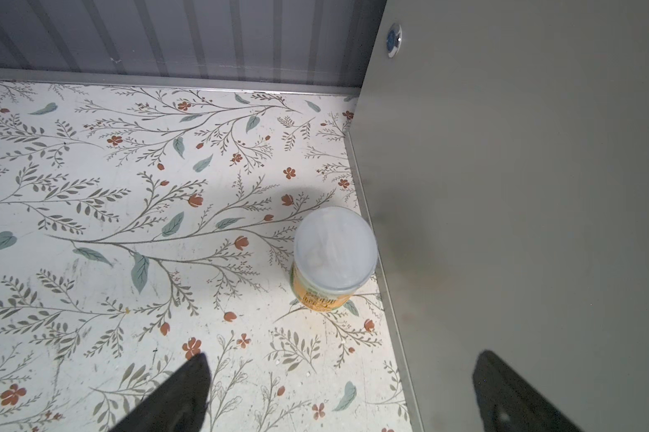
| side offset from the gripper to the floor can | left: 4 millimeters |
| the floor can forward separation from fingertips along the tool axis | 140 millimeters |
